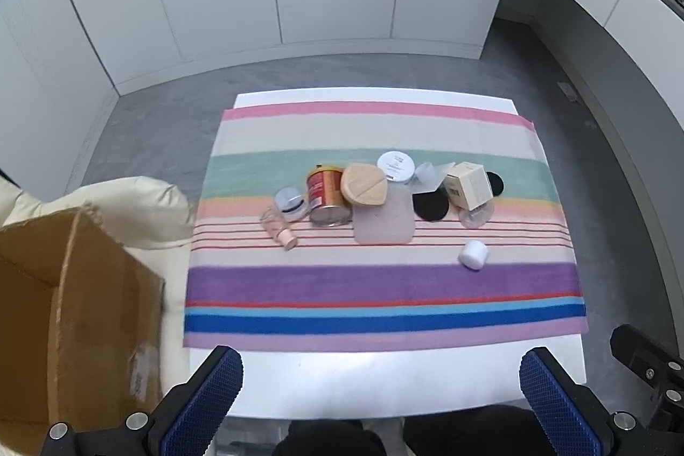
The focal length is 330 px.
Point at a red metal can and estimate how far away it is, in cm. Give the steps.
Location: (328, 196)
Edge pixels: (325, 165), (331, 226)
Size in the image = √((331 - 325)² + (226 - 165)²) = 61 px
Real size ≈ 8.5 cm
Depth = focal length × real size / size in the image = 330 × 8.5 / 61 = 46.0 cm
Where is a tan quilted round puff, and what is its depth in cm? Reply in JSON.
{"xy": [364, 183], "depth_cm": 43.7}
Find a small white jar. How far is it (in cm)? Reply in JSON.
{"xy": [473, 255], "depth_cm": 44.4}
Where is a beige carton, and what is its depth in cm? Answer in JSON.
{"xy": [468, 185], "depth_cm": 43.9}
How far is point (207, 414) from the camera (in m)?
0.08
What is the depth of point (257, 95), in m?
0.56
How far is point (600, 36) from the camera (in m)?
1.09
